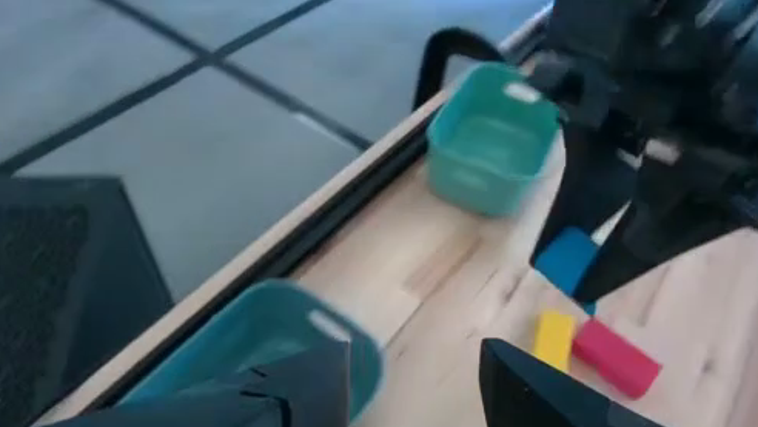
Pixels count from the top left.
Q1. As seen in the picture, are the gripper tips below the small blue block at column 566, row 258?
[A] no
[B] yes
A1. [B]

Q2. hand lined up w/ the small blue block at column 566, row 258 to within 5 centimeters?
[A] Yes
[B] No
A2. [B]

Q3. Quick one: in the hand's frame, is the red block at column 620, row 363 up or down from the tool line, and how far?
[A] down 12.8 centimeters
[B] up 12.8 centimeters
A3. [A]

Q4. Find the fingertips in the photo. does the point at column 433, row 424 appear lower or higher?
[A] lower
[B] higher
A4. [A]

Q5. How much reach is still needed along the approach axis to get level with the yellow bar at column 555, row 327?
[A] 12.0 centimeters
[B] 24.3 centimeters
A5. [B]

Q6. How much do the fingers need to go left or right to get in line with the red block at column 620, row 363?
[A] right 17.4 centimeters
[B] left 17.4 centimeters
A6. [A]

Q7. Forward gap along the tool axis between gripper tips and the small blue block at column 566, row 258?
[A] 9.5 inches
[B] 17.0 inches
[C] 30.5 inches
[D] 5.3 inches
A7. [D]

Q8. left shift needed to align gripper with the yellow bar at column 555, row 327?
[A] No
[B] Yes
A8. [A]

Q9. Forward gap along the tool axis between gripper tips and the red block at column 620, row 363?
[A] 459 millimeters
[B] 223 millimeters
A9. [B]

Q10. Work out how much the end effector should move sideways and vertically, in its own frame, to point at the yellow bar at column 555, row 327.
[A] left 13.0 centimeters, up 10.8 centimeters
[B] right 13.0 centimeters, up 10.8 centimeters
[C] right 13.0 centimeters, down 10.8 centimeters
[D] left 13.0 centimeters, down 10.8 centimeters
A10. [C]

